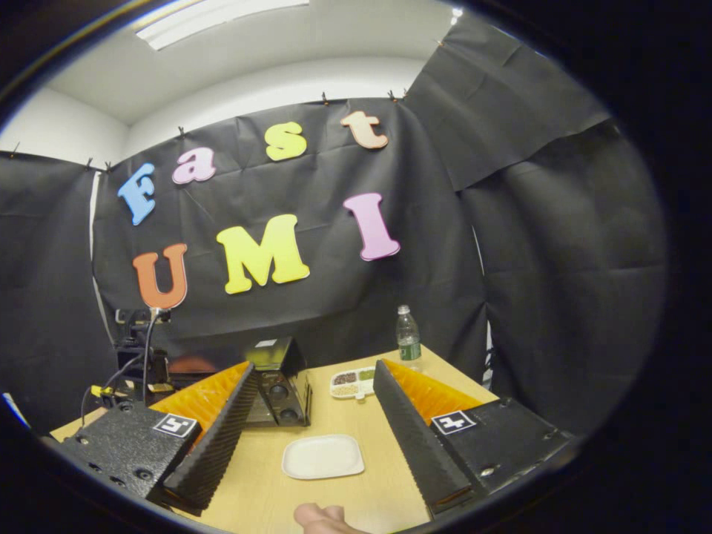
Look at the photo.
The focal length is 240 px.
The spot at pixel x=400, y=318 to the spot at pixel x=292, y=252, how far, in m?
The distance is about 0.528 m.

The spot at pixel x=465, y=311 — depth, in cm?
Roughly 94.9 cm.

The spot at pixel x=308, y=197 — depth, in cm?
I'd say 95.6 cm.

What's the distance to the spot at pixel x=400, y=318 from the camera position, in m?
It's 0.604 m away.

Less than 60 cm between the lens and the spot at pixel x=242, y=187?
no

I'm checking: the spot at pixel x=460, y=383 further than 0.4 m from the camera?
yes

